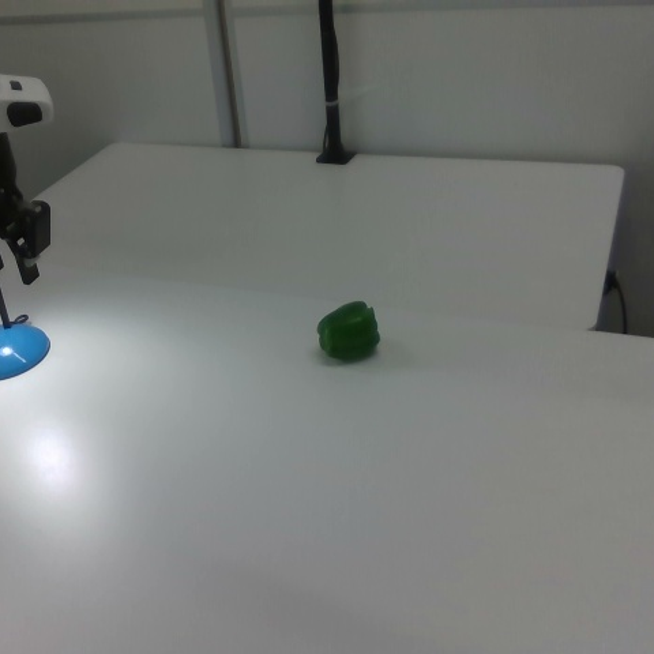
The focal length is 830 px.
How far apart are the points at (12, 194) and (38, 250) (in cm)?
6.5
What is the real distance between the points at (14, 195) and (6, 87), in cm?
11.0
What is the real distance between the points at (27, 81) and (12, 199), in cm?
11.9
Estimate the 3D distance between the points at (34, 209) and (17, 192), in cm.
2.8
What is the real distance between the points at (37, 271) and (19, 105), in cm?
19.6
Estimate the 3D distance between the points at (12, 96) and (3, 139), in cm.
5.1
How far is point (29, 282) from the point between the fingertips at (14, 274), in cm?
3.2
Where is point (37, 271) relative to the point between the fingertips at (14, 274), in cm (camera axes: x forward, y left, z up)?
-1.9, -3.1, 0.2
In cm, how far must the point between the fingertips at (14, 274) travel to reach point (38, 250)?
7.3
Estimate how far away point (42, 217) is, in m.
0.854
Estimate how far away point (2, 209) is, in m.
0.852
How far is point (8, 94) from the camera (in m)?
0.785
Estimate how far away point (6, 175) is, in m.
0.831
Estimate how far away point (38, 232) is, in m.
0.859
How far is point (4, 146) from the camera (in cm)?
82.3
